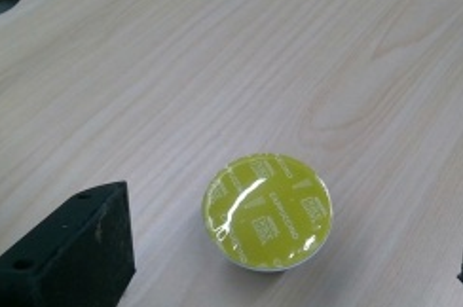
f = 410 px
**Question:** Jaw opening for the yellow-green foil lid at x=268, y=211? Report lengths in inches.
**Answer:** 2.0

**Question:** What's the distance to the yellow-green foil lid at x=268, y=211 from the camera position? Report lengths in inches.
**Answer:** 6.6

